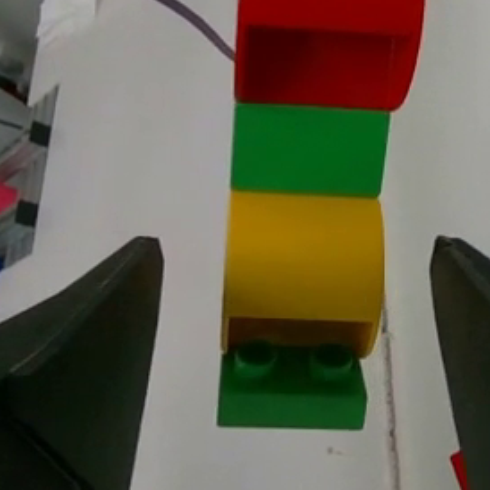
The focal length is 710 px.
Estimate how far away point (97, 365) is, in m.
0.104
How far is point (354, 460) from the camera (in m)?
0.394
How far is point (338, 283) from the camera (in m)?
0.138
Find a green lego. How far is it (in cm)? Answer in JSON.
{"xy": [272, 387], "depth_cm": 14.5}
